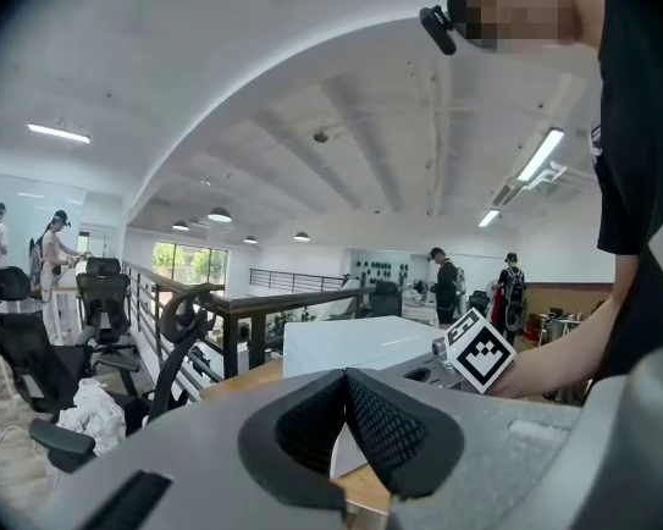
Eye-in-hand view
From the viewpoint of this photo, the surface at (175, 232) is 5272 mm away.
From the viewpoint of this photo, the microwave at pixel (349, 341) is 414 mm away.
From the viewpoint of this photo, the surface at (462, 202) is 4318 mm away.
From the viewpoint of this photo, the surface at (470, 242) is 4591 mm away.
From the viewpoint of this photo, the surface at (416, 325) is 596 mm away.
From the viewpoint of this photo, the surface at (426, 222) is 5177 mm away.
